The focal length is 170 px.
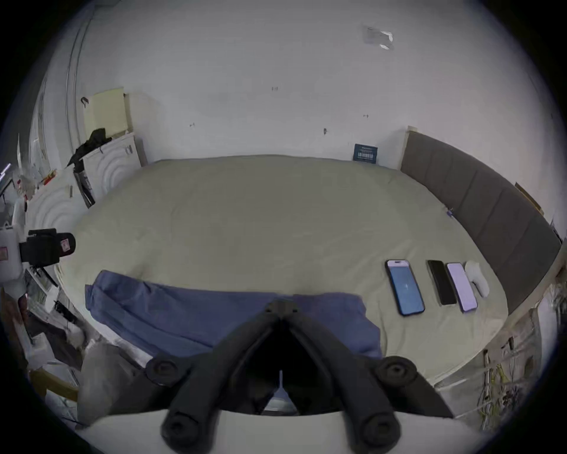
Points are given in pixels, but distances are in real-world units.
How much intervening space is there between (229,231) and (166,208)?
0.316 metres

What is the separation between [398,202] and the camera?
0.571 meters

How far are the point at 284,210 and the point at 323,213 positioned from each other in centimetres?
12.1

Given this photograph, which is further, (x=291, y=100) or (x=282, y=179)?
(x=291, y=100)

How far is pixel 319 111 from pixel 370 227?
34.10 inches

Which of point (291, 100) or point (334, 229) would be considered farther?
point (291, 100)

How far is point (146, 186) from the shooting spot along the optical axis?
707 mm

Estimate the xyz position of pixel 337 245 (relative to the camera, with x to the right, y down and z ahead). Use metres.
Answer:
(0.135, 0.045, 0.404)

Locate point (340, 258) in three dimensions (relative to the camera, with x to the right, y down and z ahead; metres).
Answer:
(0.131, 0.072, 0.373)

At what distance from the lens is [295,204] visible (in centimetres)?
54.8

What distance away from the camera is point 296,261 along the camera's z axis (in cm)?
36.5

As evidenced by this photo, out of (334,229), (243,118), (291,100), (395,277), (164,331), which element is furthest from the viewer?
(243,118)

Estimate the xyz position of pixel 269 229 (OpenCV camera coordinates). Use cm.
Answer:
(-3.7, 0.5, 44.8)

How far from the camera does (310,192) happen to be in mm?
616

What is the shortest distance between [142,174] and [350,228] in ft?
4.325

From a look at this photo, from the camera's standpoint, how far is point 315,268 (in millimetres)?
353

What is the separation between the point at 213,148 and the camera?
1110mm

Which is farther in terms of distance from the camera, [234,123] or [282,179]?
[234,123]

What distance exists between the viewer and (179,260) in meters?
0.350

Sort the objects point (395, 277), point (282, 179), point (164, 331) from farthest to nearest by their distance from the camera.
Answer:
1. point (282, 179)
2. point (395, 277)
3. point (164, 331)

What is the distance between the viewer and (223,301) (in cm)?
27.4

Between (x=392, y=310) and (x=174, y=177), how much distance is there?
1.060 metres

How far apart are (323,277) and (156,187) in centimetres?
87.0
